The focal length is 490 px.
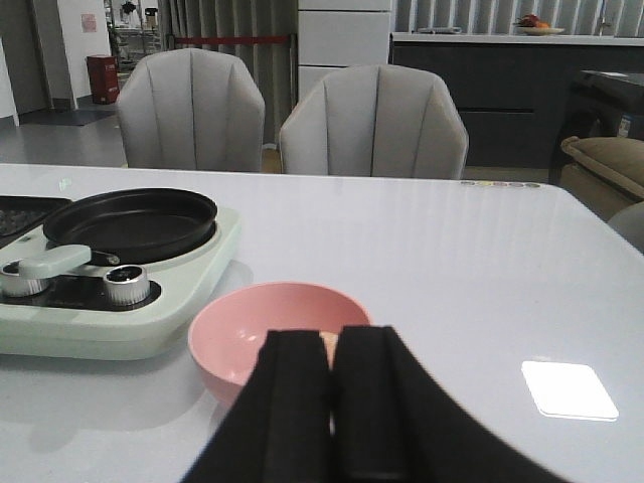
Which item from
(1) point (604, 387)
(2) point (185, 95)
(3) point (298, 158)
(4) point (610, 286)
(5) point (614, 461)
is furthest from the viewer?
(2) point (185, 95)

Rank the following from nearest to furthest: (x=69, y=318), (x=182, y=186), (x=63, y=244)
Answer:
(x=69, y=318) < (x=63, y=244) < (x=182, y=186)

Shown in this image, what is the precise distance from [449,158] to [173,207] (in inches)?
32.32

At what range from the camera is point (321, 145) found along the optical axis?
132.2 cm

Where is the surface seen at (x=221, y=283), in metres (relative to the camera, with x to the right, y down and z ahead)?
(-0.105, 0.057, 0.533)

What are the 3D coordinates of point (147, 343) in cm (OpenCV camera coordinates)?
(-12.9, 8.5, 37.2)

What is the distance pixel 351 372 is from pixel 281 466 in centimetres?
2.8

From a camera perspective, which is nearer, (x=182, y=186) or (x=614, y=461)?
(x=614, y=461)

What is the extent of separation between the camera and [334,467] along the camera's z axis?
0.258 ft

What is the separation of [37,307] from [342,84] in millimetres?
1084

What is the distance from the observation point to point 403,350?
3.89 inches

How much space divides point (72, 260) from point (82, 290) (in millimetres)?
29

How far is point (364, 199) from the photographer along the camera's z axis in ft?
2.614

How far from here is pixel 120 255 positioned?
0.438 metres

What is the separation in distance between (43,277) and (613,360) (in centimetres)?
46.2

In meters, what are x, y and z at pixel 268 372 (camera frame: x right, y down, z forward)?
(-0.010, 0.027, 0.093)

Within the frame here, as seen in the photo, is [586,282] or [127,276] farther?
[586,282]

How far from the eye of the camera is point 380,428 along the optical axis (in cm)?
8.1

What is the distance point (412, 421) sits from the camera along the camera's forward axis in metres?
0.076

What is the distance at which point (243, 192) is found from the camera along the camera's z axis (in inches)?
32.19

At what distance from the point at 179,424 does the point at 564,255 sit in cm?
49.4

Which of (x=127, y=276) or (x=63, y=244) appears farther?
(x=63, y=244)

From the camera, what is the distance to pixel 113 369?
1.325 ft
